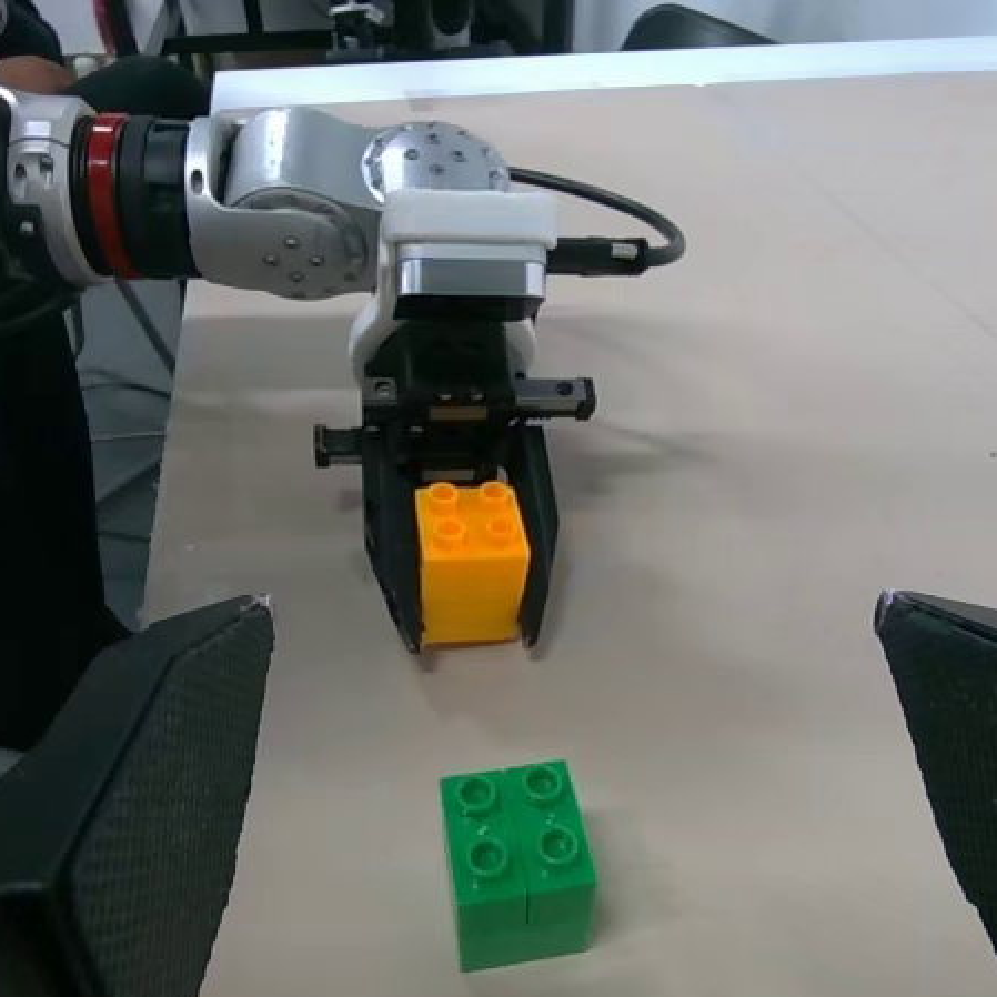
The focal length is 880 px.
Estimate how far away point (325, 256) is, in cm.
31.3
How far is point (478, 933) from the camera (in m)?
0.187
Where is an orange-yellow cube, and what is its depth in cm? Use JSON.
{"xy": [471, 527], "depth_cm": 25.2}
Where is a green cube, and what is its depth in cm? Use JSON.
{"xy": [516, 838], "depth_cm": 18.7}
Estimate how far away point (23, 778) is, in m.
0.063
